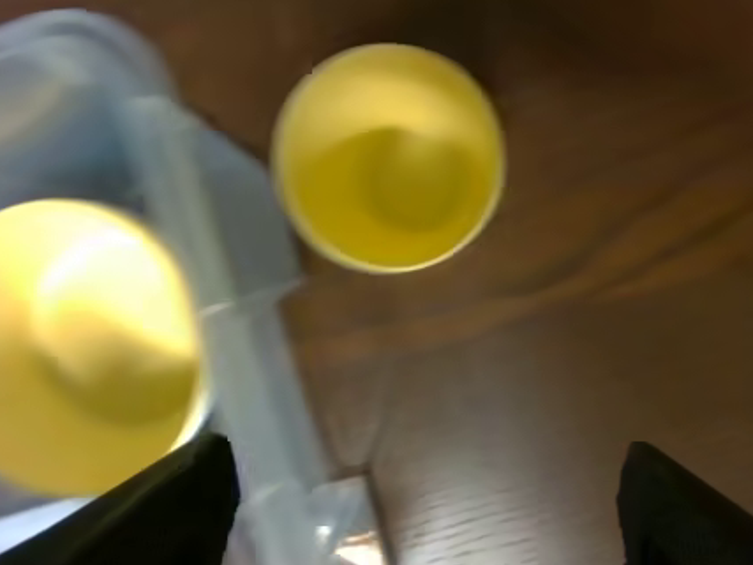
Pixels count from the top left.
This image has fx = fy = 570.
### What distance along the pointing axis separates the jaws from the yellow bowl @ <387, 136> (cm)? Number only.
19.6

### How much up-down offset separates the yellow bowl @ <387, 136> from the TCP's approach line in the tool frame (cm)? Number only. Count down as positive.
-2.0

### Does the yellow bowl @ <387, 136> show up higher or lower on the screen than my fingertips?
higher

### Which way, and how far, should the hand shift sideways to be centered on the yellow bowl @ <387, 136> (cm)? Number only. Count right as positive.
-1.6

